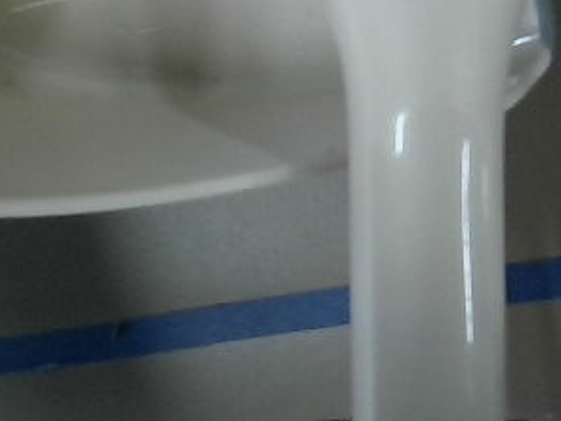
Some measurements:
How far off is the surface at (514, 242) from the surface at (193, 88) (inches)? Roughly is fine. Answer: 3
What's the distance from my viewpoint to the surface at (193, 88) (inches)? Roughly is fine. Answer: 7
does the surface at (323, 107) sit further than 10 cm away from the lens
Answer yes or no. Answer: Yes
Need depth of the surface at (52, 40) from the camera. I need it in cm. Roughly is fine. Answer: 18
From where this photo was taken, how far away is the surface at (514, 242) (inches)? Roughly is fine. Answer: 8
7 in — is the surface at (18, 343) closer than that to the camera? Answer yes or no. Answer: No
